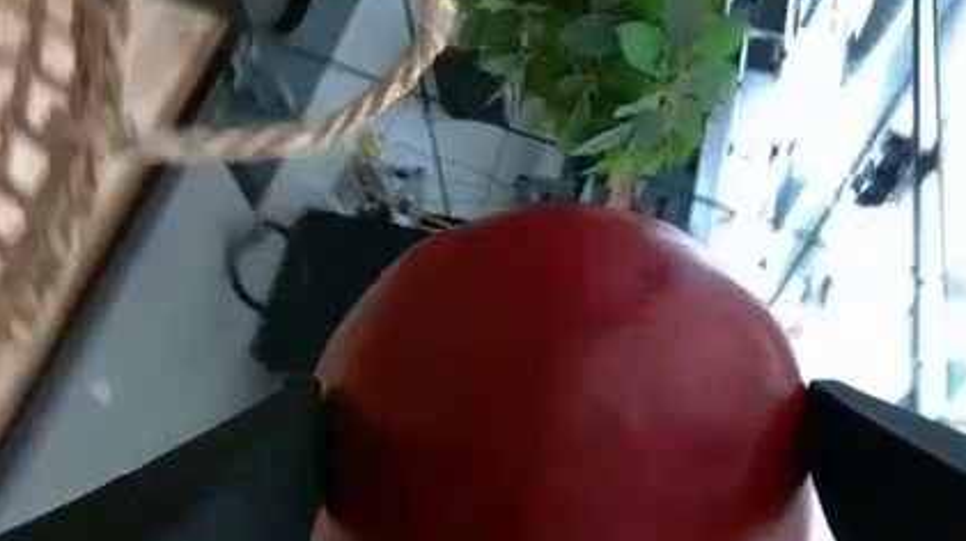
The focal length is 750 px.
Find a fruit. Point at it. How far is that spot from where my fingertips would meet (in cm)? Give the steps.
Where the fingertips would meet: pixel (577, 405), depth ≈ 10.9 cm
Fruit: pixel (563, 434), depth ≈ 8.7 cm
Forward = object depth − fingertip depth = 8.7 − 10.9 = -2.2 cm
Right of the fingertips ≈ -0.4 cm
Down from the fingertips ≈ 0.0 cm
Distance = √(forward² + right² + down²) = √((-2.2)² + (-0.4)² + 0.0²) = 2.2 cm
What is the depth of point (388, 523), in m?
0.094
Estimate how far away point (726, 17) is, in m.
0.481
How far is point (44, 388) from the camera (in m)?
0.534
